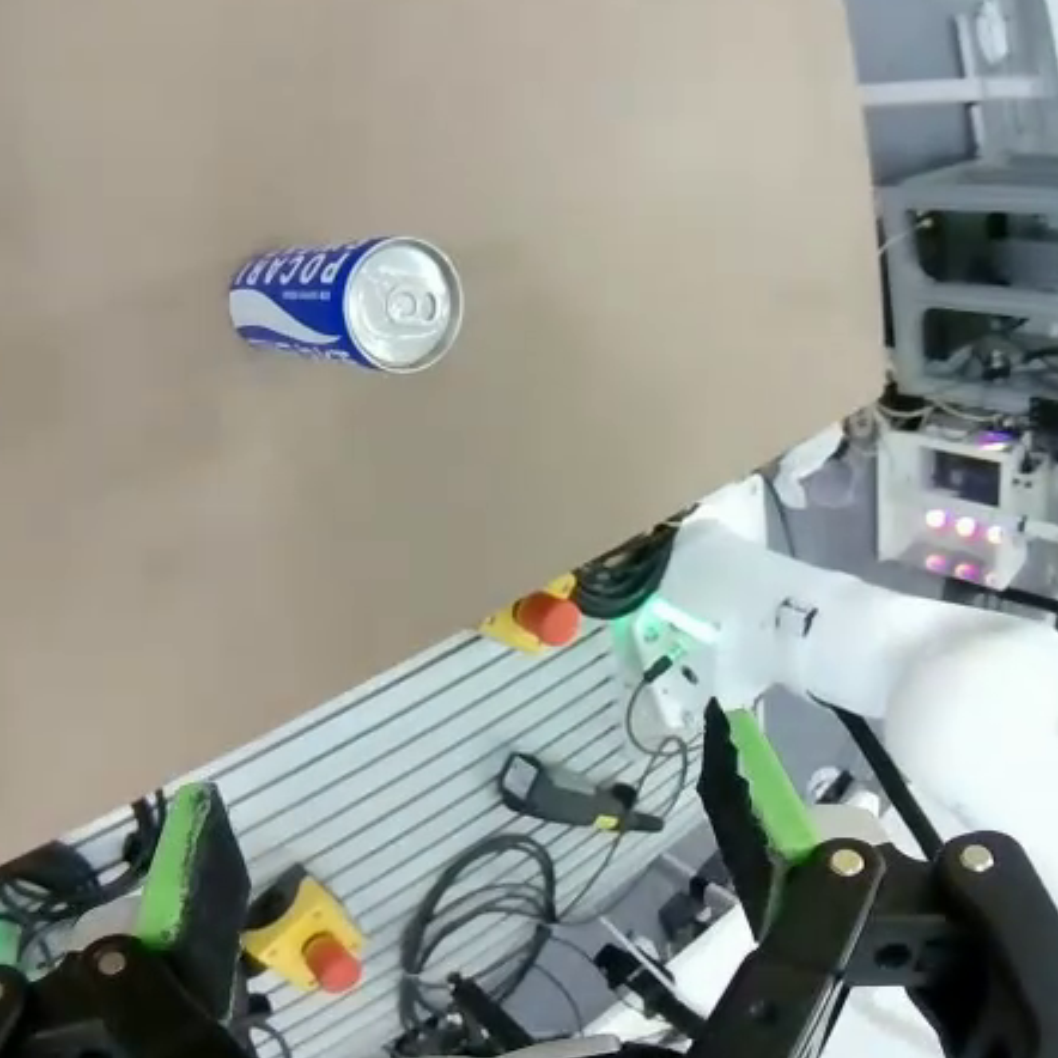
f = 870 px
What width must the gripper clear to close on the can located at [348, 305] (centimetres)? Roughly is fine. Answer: 5 cm
